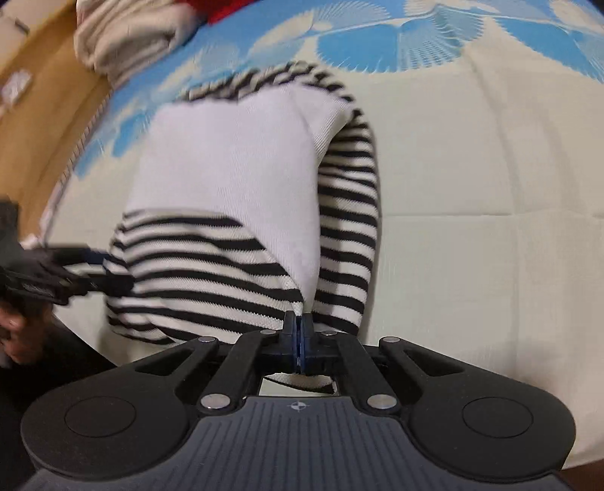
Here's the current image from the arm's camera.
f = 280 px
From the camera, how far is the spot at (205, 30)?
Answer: around 680mm
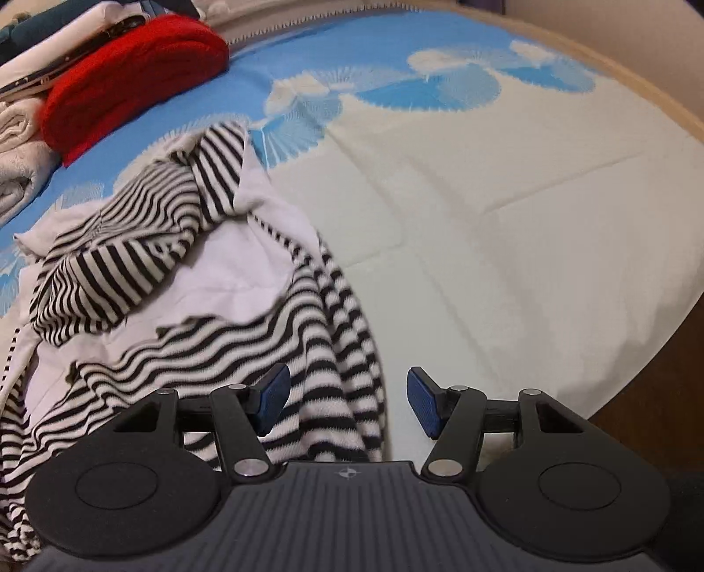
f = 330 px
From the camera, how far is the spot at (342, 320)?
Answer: around 233mm
